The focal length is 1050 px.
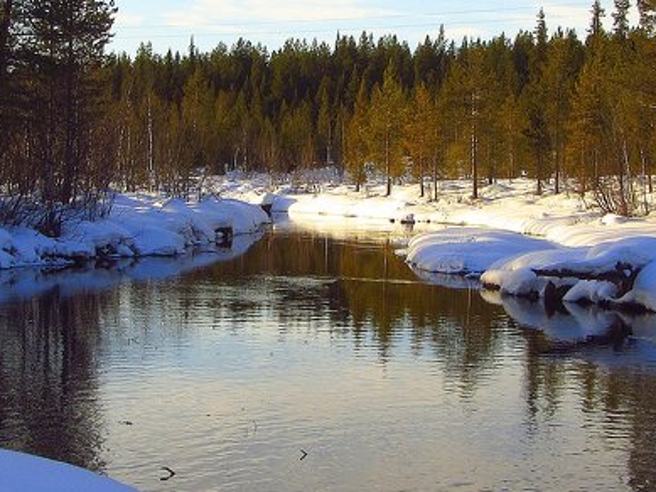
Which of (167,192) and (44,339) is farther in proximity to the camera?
(167,192)

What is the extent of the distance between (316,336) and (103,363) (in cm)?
452

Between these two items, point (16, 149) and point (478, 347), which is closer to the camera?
point (478, 347)

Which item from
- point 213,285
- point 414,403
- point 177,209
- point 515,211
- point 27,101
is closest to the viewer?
point 414,403

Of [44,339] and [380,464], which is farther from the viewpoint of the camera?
[44,339]

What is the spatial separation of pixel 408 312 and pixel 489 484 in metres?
12.4

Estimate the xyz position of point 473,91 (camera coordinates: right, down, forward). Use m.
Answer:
(9.59, -10.24, 68.74)

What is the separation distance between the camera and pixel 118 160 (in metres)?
66.1

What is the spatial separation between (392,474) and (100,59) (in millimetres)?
30601

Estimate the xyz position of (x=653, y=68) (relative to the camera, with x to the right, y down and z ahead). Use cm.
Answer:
(1236, -677, 3931)

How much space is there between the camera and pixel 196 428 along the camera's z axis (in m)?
12.3

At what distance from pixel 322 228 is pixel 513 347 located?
37645mm

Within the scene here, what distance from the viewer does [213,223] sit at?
1861 inches

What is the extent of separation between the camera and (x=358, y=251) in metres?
39.2

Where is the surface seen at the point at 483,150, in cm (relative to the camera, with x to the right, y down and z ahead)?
(1057, -653, 7099)

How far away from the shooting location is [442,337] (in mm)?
19527

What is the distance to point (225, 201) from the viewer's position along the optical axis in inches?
2295

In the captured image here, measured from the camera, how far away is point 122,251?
35344 mm

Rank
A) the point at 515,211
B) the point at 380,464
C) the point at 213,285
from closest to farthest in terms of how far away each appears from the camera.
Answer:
1. the point at 380,464
2. the point at 213,285
3. the point at 515,211

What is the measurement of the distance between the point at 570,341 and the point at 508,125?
161 feet

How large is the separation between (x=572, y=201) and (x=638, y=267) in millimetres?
30559

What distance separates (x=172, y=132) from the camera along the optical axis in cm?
7851

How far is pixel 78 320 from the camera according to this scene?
20754 mm
